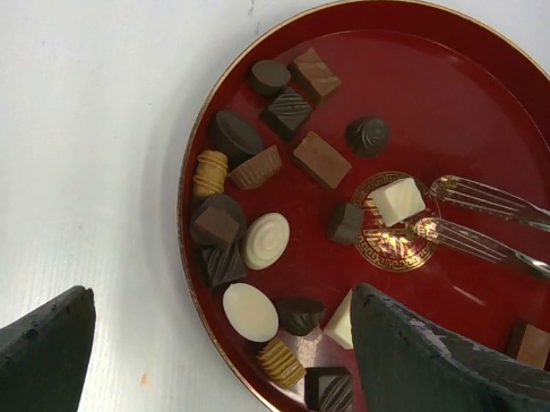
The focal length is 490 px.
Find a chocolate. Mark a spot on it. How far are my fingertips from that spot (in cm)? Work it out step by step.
Where the fingertips would meet: at (220, 294), depth ≈ 14.9 cm
Chocolate: at (284, 116), depth ≈ 31.7 cm
Ahead = object depth - fingertip depth = 31.7 - 14.9 = 16.8 cm
Right of the fingertips ≈ 3.9 cm
Down from the fingertips ≈ -9.5 cm
Straight-line distance = √(ahead² + right² + down²) = √(16.8² + 3.9² + (-9.5)²) = 19.7 cm
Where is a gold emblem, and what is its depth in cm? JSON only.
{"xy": [397, 251], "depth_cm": 33.3}
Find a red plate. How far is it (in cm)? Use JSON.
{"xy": [478, 113], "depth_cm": 35.7}
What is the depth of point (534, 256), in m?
0.344
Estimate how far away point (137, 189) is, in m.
0.314
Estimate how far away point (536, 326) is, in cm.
34.3
